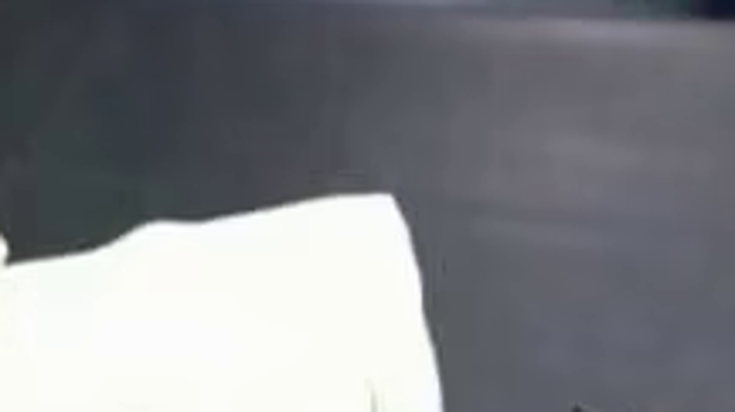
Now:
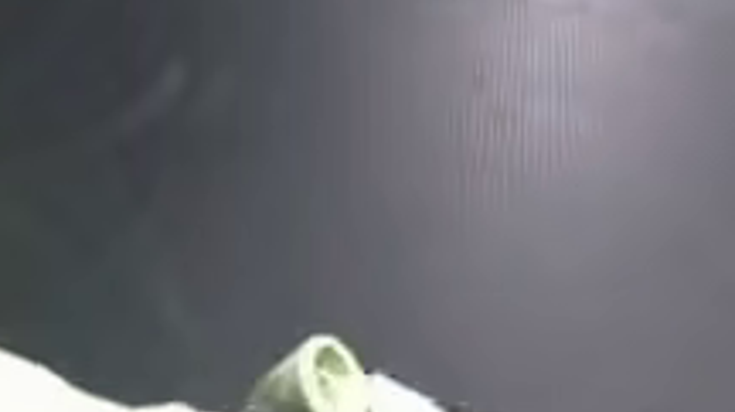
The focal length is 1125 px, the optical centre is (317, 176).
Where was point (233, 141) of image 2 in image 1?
out of view
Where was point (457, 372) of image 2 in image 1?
out of view
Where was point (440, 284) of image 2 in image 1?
out of view
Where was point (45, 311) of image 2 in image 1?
out of view
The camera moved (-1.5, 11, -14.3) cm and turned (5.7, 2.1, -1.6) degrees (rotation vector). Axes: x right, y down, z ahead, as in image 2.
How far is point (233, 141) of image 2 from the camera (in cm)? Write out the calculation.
Same point in image 1: out of view, so can't triangulate
Depth: about 33.5 cm
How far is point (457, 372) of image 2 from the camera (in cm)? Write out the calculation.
Same point in image 1: out of view, so can't triangulate
Depth: about 25.6 cm
